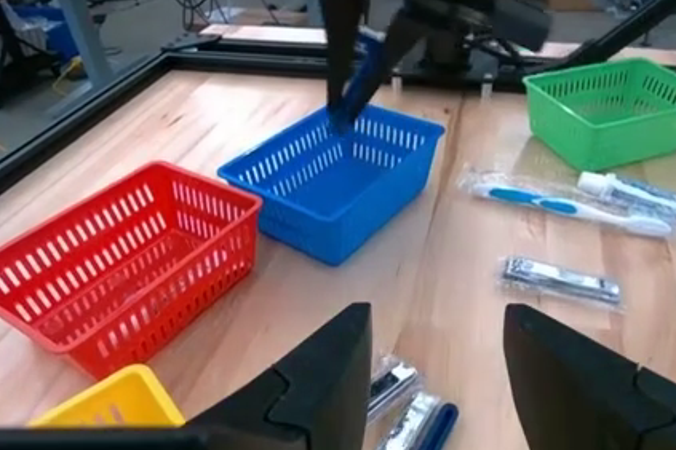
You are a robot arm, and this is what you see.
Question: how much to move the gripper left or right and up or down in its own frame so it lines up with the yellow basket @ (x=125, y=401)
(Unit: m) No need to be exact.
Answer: The alignment correction needed for the yellow basket @ (x=125, y=401) in the tool frame is 0.14 m left and 0.10 m down.

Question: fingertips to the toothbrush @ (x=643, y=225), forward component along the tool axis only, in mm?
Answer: Measured along the approach axis, the fingertips are short of the toothbrush @ (x=643, y=225) by 285 mm.

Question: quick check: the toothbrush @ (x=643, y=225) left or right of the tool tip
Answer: To reach the toothbrush @ (x=643, y=225), the hand has to go right.

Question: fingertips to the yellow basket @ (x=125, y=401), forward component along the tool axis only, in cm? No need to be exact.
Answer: Depth-wise, along the approach, the yellow basket @ (x=125, y=401) lies in front of the fingers by 11 cm.

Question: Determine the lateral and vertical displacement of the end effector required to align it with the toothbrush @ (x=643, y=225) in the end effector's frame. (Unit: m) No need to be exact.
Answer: The alignment correction needed for the toothbrush @ (x=643, y=225) in the gripper frame is 0.18 m right and 0.07 m down.

